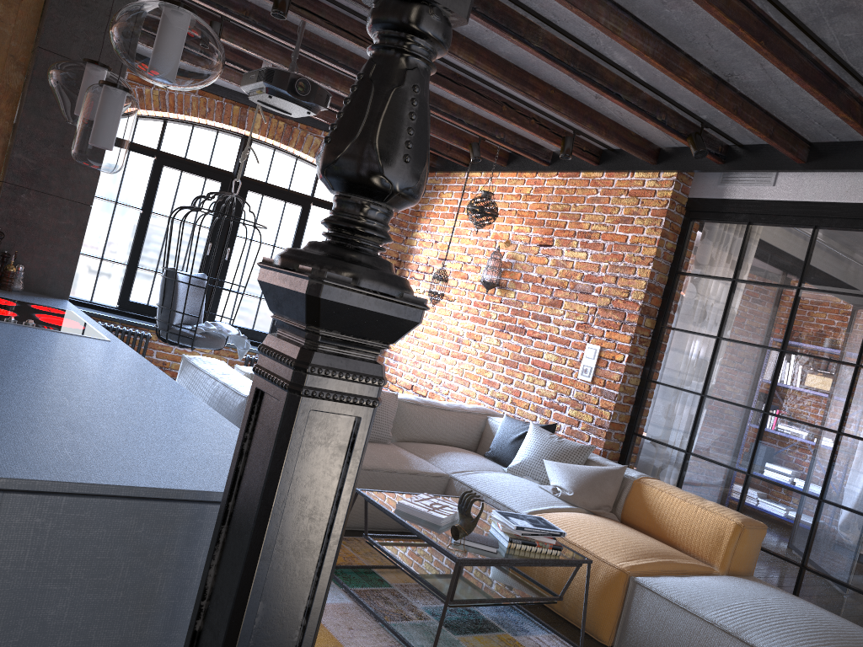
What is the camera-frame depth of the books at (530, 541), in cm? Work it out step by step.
Edges: (489, 531), (560, 552)
Real size parallel to the image plane: about 31.1 cm
Size in pixels = sqrt((560 - 489)^2 + (552 - 531)^2) = 74 px
Focal length: about 750 px
Depth = focal length * real size / size in pixels = 750 * 31.1 / 74 = 315.2 cm
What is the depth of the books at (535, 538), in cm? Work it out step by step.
Edges: (491, 526), (555, 544)
Real size parallel to the image plane: about 28.5 cm
Size in pixels = sqrt((555 - 491)^2 + (544 - 526)^2) = 66 px
Depth = focal length * real size / size in pixels = 750 * 28.5 / 66 = 323.9 cm
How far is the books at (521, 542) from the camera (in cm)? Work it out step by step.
Edges: (489, 532), (562, 550)
Real size parallel to the image plane: about 31.7 cm
Size in pixels = sqrt((562 - 489)^2 + (550 - 532)^2) = 75 px
Depth = focal length * real size / size in pixels = 750 * 31.7 / 75 = 317.0 cm
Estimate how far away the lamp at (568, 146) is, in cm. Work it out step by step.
Edges: (569, 132), (564, 160)
Real size parallel to the image plane: about 19.5 cm
Size in pixels = sqrt((569 - 564)^2 + (160 - 132)^2) = 28 px
Depth = focal length * real size / size in pixels = 750 * 19.5 / 28 = 522.3 cm
